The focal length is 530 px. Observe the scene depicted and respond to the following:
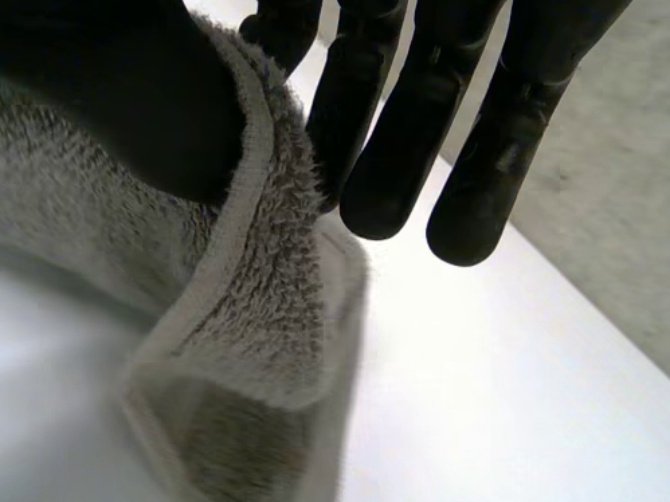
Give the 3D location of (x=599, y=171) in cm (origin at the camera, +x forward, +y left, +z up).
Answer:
(59.3, -28.7, 8.7)

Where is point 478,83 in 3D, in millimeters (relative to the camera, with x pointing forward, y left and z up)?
(632, -168, 196)

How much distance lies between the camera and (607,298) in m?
0.61

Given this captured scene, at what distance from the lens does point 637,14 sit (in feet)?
1.80

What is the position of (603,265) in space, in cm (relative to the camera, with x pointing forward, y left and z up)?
(60.9, -29.8, -1.6)

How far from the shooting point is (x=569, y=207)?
2.018ft

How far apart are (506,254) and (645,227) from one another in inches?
5.98

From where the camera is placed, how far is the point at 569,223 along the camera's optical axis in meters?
0.62

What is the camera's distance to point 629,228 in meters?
0.59

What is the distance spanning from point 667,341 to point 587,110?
0.865ft

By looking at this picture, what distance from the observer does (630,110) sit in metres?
0.57

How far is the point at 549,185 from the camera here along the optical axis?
62.1 cm

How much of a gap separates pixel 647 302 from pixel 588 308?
63 millimetres

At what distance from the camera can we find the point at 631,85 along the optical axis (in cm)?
56.4

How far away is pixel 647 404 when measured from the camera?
516mm

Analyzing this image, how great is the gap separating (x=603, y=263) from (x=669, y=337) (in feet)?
0.33
